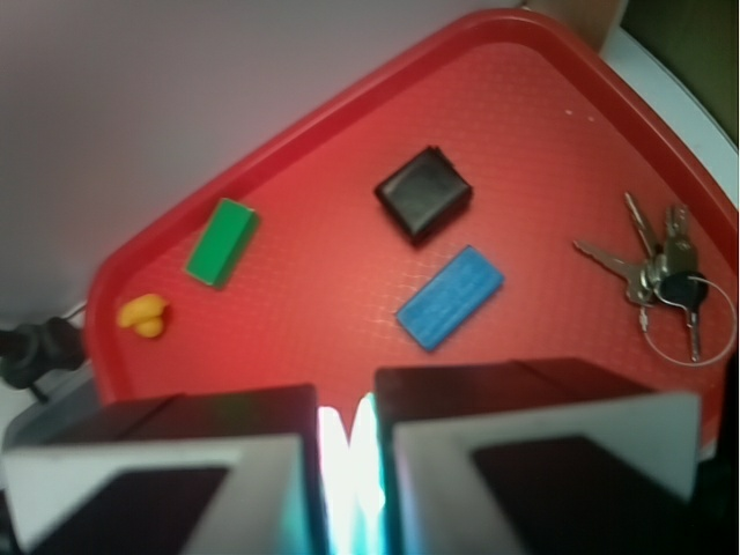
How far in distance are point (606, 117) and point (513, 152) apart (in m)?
0.06

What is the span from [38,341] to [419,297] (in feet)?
0.92

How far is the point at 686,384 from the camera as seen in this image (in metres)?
0.19

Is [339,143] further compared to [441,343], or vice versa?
[339,143]

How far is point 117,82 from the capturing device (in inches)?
7.56

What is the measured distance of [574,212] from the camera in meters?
0.23

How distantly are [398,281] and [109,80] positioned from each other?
0.20 metres

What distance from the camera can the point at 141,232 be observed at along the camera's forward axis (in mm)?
282

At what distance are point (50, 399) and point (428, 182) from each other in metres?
0.34

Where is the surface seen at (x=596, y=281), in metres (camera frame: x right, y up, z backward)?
(0.143, 0.001, -0.216)

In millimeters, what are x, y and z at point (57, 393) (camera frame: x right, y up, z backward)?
(-240, -90, -294)

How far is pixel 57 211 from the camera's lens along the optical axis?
23.5 centimetres

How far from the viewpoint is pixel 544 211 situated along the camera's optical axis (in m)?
0.23

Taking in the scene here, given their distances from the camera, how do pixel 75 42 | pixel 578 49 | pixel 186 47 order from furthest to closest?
1. pixel 578 49
2. pixel 186 47
3. pixel 75 42

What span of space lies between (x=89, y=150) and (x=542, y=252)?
276mm

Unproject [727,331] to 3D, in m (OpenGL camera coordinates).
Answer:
(0.213, -0.027, -0.194)

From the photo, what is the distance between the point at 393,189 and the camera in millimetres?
232

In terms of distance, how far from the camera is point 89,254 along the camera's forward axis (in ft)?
0.90

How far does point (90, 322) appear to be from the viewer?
28.0 cm

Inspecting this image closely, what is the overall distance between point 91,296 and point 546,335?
321mm

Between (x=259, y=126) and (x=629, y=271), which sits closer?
(x=629, y=271)

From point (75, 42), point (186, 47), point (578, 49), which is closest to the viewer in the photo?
point (75, 42)
